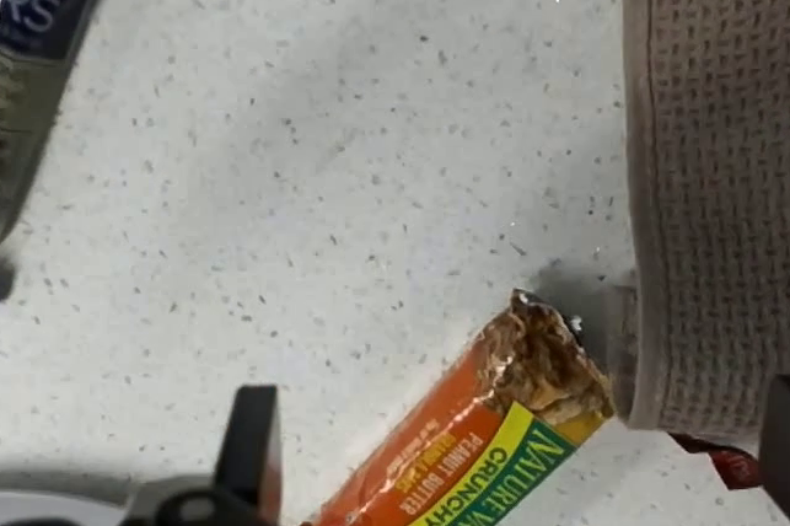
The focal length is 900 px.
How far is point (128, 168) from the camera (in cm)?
27.0
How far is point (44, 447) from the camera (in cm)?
30.8
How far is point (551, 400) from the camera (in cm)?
26.2
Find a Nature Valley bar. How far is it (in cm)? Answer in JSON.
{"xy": [462, 459], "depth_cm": 27.1}
